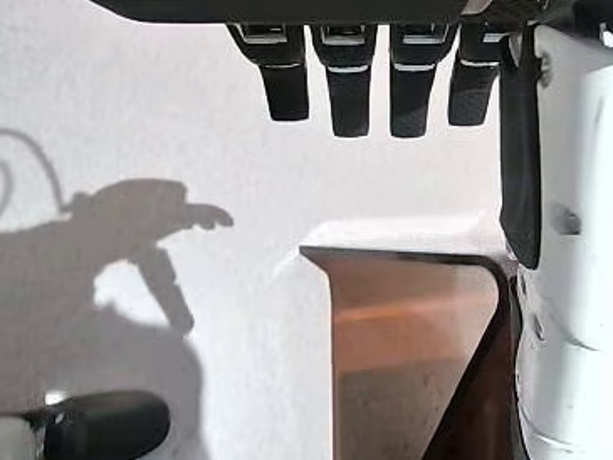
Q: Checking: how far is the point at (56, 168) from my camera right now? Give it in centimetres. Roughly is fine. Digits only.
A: 58
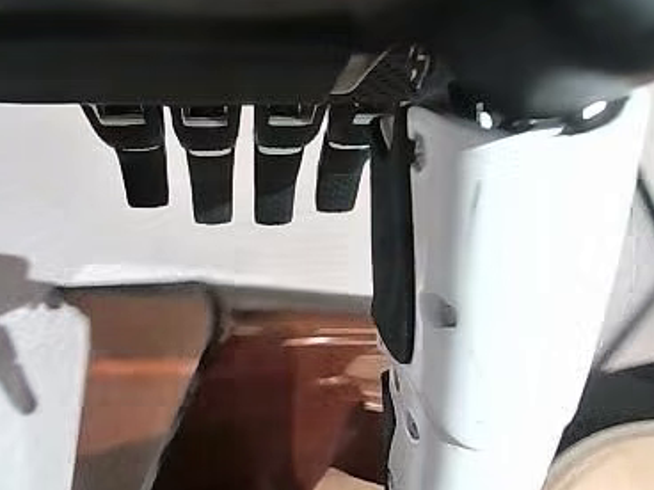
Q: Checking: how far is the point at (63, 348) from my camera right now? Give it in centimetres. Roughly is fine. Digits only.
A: 59
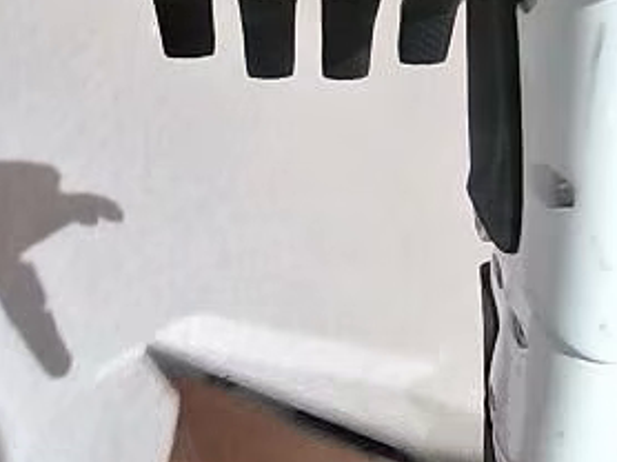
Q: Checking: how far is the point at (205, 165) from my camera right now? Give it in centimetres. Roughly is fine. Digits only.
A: 64
